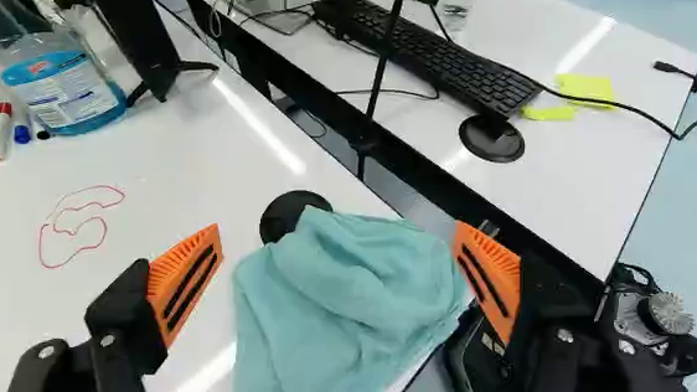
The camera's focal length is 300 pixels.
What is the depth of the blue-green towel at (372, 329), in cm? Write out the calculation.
Actual size ~ 19.9 cm
Endpoints: (237, 329), (453, 329)
Apparent size = 453 - 237 = 216 px
Distance from the camera = focal length * actual size / apparent size = 300 * 19.9 / 216 = 27.6 cm
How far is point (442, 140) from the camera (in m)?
0.42
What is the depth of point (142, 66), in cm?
37.8
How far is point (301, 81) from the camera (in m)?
0.53
